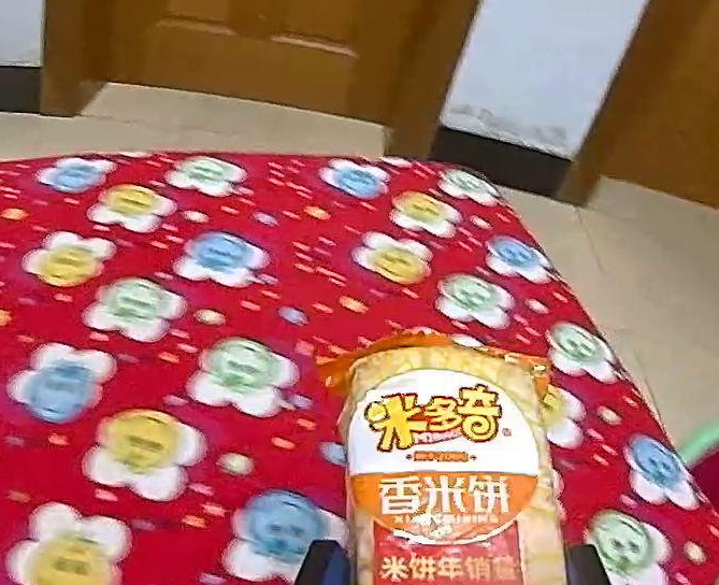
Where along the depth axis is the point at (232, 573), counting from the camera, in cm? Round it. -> 19
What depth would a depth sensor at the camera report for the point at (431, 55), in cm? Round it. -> 143
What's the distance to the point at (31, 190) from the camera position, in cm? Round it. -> 32
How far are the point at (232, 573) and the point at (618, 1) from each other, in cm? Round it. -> 148
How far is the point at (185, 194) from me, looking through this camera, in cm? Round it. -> 34
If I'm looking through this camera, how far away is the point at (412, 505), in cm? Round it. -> 11
